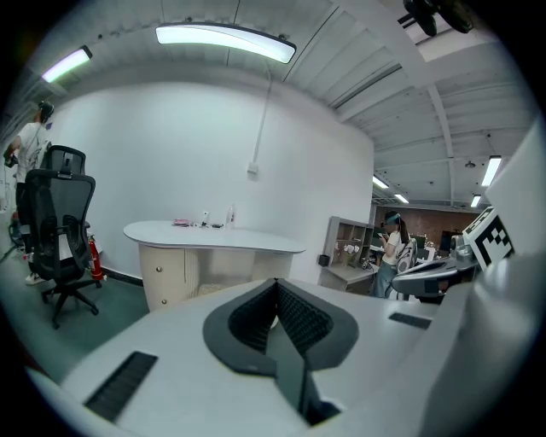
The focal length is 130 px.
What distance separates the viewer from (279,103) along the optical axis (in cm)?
113.4

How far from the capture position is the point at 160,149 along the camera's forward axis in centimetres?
81.1

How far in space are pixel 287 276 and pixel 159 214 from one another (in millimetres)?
1146

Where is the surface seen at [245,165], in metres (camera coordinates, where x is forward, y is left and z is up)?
(1.095, 0.256, 0.476)

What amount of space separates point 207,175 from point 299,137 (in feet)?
3.320

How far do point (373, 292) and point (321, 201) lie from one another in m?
1.351

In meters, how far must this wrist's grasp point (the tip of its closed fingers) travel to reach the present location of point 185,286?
0.788

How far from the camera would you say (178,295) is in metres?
0.569

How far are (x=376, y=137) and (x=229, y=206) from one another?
2.630 meters

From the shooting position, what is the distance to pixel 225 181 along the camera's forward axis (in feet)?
3.444

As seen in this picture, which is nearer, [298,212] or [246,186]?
[246,186]

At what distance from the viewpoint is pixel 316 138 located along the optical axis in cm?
133.7

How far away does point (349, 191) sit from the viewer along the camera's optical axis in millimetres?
1597

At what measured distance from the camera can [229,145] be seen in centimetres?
102.5

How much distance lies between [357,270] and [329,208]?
0.838 meters

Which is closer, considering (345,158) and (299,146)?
(299,146)

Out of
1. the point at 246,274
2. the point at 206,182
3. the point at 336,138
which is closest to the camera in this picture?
the point at 206,182

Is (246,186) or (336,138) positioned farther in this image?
(336,138)

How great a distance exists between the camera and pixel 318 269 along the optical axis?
1523 mm

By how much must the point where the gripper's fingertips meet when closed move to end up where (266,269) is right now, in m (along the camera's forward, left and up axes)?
(0.709, 0.055, -0.288)

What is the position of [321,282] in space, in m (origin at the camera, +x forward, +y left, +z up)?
(1.510, -0.614, -0.831)

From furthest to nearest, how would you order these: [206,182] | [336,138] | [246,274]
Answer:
[336,138], [246,274], [206,182]

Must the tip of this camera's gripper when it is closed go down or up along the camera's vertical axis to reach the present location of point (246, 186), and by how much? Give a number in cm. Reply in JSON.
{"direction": "up", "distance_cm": 33.6}

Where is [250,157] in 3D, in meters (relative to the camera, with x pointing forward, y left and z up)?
(1.102, 0.213, 0.554)

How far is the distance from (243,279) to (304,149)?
1.511 m

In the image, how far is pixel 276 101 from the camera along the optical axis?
1.122m

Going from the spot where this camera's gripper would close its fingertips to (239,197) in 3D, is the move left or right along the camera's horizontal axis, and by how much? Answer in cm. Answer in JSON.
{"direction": "left", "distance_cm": 31.2}
